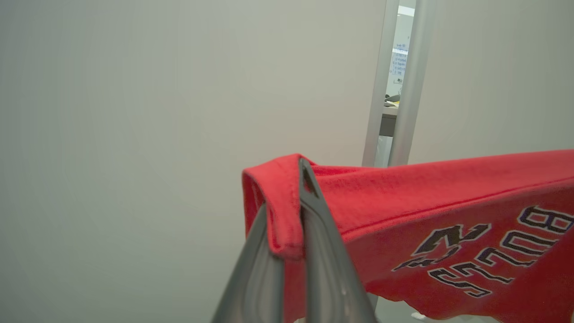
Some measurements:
Find the distance between pixel [304, 112] and the camera. A rough figure will do. Tell me briefly.
Answer: Its depth is about 431 millimeters.
Find the distance between pixel [100, 275] and the camera. A rough figure will do. Tell me briefly.
Answer: Looks like 436 millimeters.
please estimate depth for pixel [139, 250]
A rough figure will do. Tell me briefly.
Answer: It's roughly 435 millimeters from the lens.
Pixel [304, 112] from pixel [139, 250], distance? A rough figure will do. Tell me briefly.
Answer: Roughly 436 millimeters in a straight line.
Estimate the distance that separates pixel [225, 90] and pixel [100, 275]. A rough figure will do. Tell me briefly.
Answer: Approximately 467 millimeters.
Estimate the camera's range to pixel [256, 120]. A rough figure will do. Tell me briefly.
Answer: About 423 millimeters.
Pixel [225, 90] — depth? A rough figure will do. Tell me briefly.
Answer: Close to 410 millimeters.
